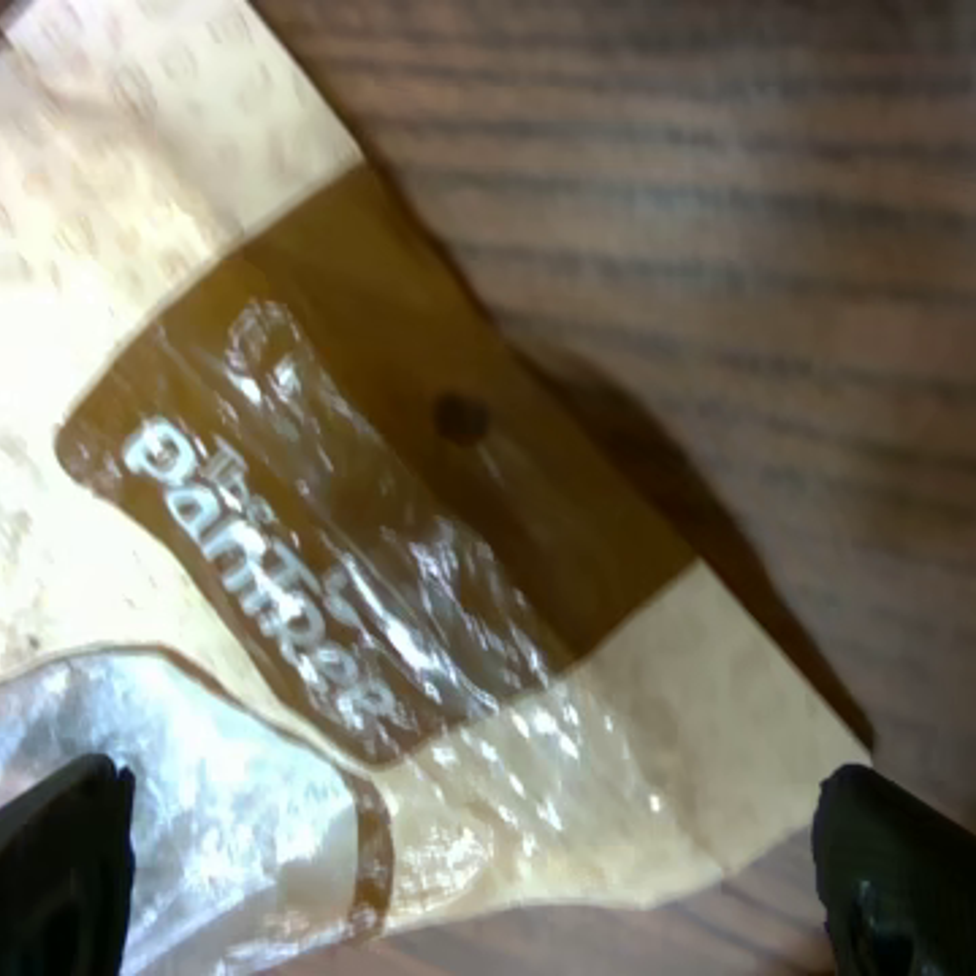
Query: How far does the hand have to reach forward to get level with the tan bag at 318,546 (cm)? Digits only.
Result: 3.3
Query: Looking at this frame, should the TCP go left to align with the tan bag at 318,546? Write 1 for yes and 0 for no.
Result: 1
